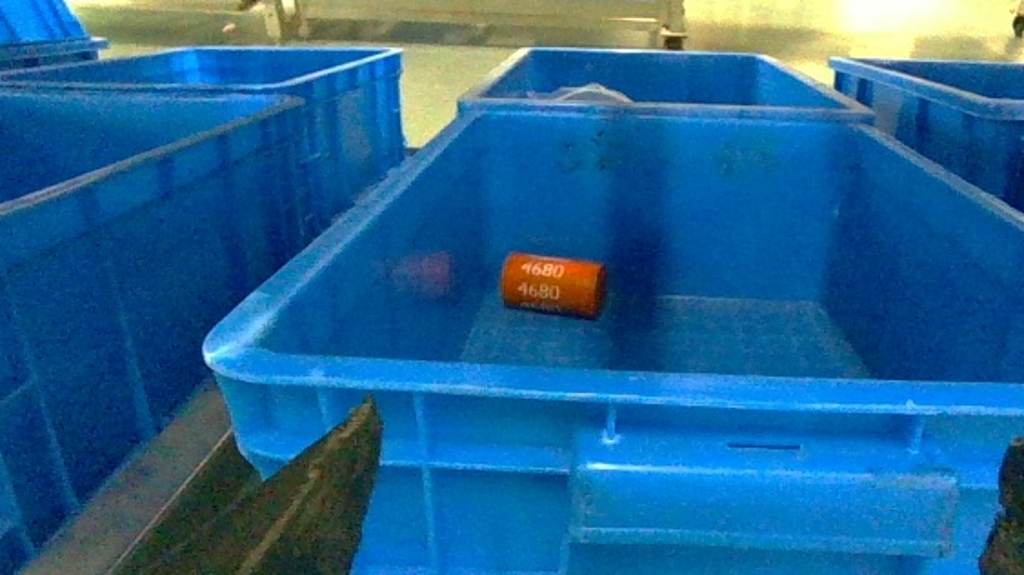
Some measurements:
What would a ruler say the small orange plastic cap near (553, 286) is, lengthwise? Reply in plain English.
close to 86 mm
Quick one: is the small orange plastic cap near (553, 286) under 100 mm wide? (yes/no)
Yes
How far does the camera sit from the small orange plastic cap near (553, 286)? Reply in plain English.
About 584 mm.
